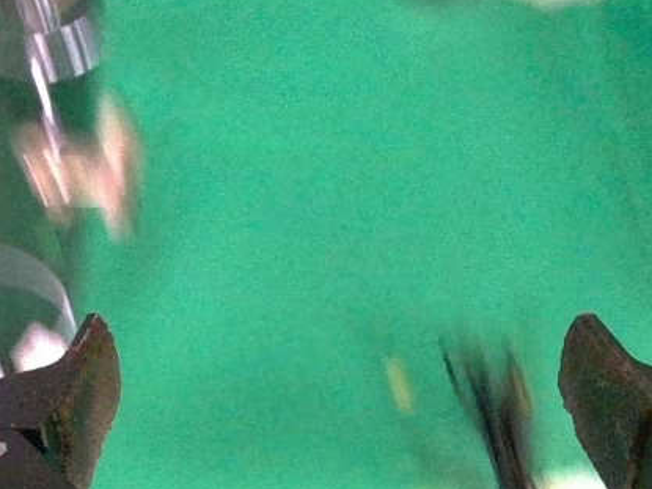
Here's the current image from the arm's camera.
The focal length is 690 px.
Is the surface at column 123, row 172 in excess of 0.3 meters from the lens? Yes.
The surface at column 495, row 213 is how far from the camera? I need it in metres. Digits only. 0.411
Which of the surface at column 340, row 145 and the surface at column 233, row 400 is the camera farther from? surface at column 340, row 145
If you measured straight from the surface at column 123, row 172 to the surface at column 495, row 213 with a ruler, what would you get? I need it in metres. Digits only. 0.220
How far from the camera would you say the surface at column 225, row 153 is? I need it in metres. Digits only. 0.412
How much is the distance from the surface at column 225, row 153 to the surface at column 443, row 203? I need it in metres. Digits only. 0.133
